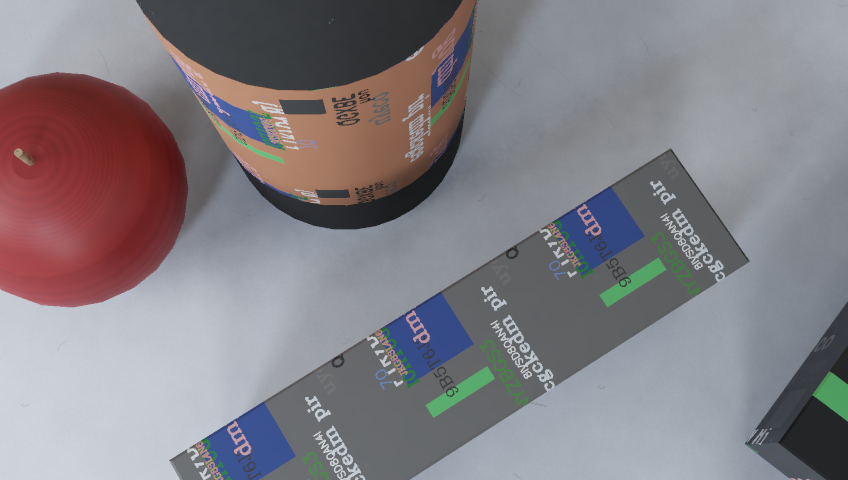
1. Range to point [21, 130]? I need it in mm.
~332 mm
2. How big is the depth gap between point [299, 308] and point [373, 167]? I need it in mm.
~72 mm
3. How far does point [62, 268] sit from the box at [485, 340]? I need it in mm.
~135 mm
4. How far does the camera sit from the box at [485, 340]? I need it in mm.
~305 mm
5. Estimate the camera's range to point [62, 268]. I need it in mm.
~336 mm
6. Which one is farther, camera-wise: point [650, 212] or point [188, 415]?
point [188, 415]
